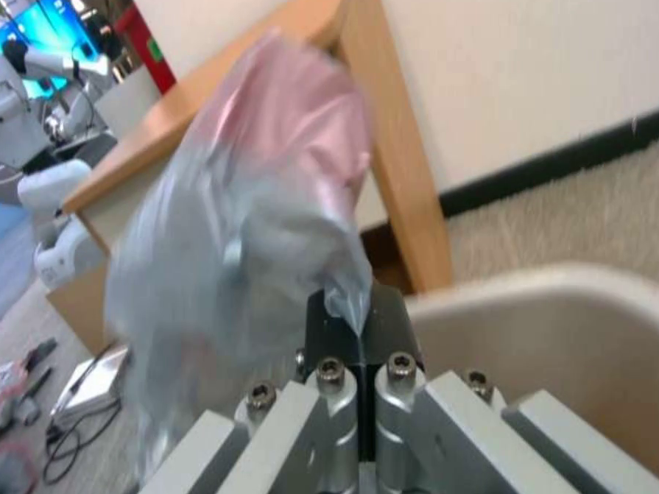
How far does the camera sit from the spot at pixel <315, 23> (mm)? Roughly 319 mm from the viewpoint.
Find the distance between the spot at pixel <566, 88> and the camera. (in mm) The depth is 632 mm.
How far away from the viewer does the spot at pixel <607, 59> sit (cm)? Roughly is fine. It's roughly 60 cm from the lens.
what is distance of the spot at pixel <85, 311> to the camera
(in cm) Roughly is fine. 108 cm or so.
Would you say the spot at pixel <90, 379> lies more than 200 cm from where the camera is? No.
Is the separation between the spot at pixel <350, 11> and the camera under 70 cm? Yes.
